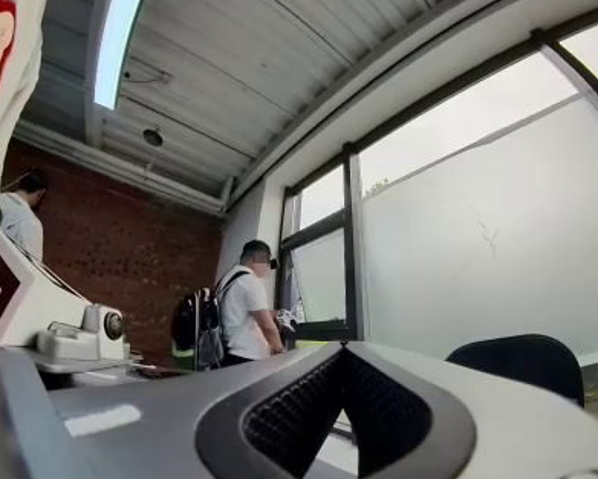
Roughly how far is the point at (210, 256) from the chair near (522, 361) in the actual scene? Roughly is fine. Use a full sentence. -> Going straight from the point at (210, 256) to the chair near (522, 361) covers 309 cm.
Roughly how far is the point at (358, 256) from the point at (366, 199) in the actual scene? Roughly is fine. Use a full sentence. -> Going straight from the point at (358, 256) to the point at (366, 199) covers 44 cm.
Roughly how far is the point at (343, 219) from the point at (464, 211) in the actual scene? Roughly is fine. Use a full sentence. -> Going straight from the point at (343, 219) to the point at (464, 211) covers 87 cm.
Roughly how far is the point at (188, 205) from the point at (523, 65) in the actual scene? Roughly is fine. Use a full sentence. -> Going straight from the point at (188, 205) to the point at (523, 65) covers 351 cm.
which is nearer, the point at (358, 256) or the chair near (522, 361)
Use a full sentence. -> In the depth comparison of the point at (358, 256) and the chair near (522, 361), the closer one is the chair near (522, 361).
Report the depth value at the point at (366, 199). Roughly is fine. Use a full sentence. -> The distance from the camera to the point at (366, 199) is 161 cm.
